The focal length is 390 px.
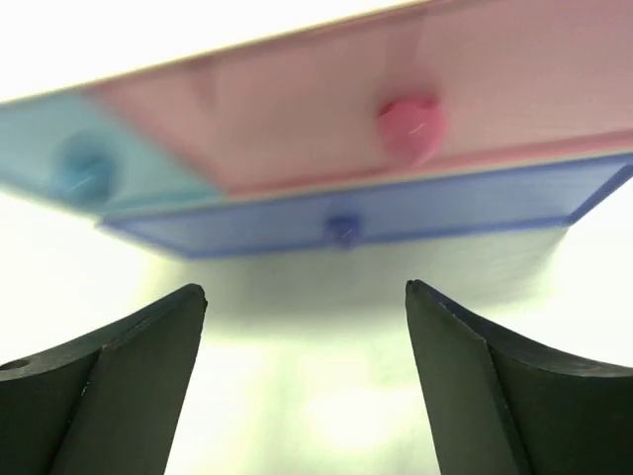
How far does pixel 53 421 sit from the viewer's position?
0.066 m

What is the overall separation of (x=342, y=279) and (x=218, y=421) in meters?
0.109

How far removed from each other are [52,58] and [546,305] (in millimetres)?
445

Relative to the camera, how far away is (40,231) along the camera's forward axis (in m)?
0.307

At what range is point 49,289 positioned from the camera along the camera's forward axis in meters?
0.288

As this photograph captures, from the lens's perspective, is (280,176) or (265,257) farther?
(265,257)

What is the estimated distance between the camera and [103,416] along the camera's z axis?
0.264ft

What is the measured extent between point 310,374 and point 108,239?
0.180m

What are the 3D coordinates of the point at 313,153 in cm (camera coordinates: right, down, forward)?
(-0.2, -2.5, 11.2)

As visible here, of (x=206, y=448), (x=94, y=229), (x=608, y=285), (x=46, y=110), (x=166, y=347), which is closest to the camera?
(x=46, y=110)

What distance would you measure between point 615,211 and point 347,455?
18.4 cm

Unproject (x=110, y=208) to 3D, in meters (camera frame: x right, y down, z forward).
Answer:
(-0.077, -0.012, 0.144)

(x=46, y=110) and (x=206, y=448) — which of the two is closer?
(x=46, y=110)

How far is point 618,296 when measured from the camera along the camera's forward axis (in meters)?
0.185

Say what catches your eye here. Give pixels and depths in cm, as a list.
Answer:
- pink knob [407,129]: 9.5 cm

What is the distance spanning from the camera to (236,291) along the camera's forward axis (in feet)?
0.797

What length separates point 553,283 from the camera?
19.4 cm

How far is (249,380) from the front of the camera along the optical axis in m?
0.226
